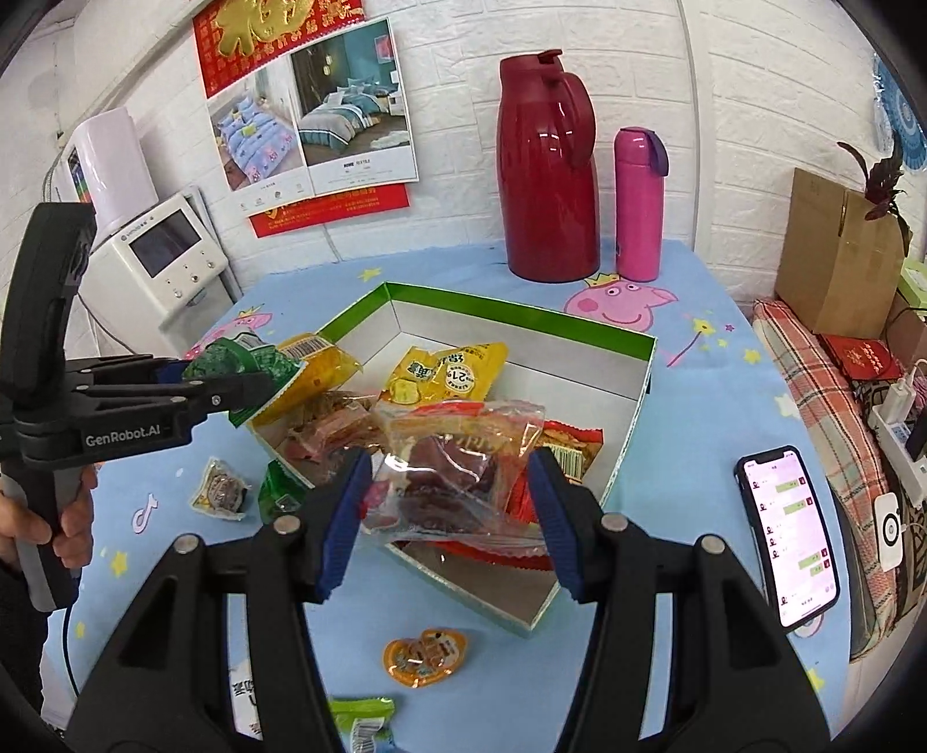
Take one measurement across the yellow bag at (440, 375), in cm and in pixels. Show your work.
Actual size: about 9.4 cm
Edge pixels: (389, 378), (499, 372)
Size in the image = sqrt((499 - 389)^2 + (378 - 372)^2) = 110 px
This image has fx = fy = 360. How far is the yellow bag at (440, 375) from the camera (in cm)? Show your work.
Depth = focal length * actual size / size in the image = 360 * 9.4 / 110 = 30.8 cm
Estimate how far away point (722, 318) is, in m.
0.32
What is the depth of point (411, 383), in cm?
28.6
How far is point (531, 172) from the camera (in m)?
0.38
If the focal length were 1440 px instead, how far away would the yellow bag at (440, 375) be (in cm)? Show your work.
Depth = focal length * actual size / size in the image = 1440 * 9.4 / 110 = 123.1 cm
